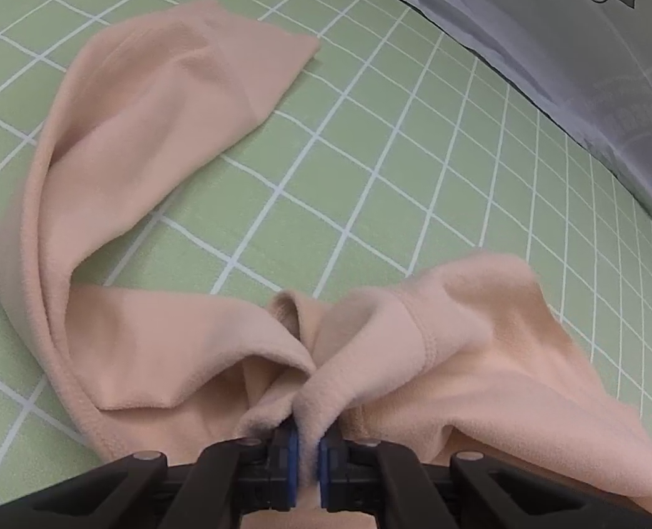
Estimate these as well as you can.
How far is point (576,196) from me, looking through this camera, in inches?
14.5 inches
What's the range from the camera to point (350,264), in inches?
8.9 inches
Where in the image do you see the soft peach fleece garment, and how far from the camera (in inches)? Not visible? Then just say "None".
(109,158), 6.8 inches
